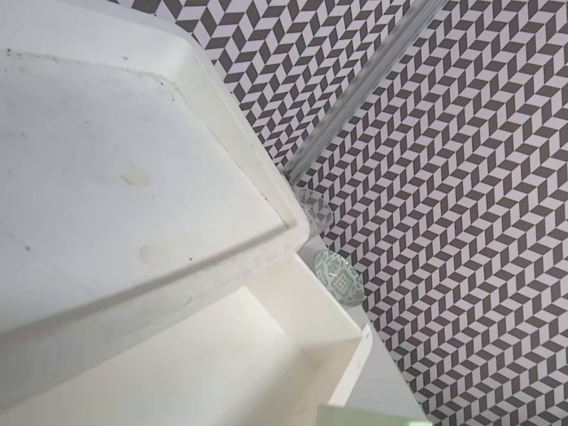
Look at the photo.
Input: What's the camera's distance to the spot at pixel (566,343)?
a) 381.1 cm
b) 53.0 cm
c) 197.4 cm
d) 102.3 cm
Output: b) 53.0 cm
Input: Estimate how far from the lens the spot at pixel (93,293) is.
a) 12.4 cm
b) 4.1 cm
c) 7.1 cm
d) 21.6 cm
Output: d) 21.6 cm
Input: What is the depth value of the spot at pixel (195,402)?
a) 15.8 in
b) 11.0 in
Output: b) 11.0 in
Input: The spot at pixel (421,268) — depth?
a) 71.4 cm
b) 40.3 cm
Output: a) 71.4 cm
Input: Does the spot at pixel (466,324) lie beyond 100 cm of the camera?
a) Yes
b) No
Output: b) No
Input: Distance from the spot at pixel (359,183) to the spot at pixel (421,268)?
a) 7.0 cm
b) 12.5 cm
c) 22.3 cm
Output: c) 22.3 cm
